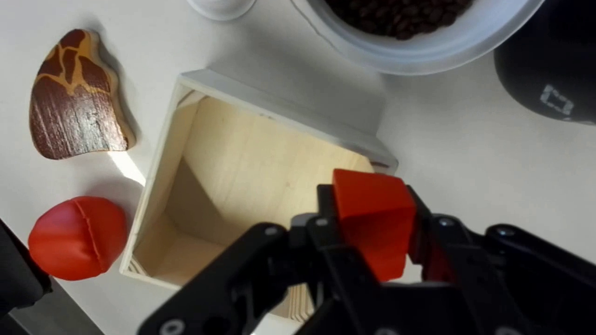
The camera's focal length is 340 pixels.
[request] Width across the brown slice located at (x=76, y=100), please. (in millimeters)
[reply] 63 mm
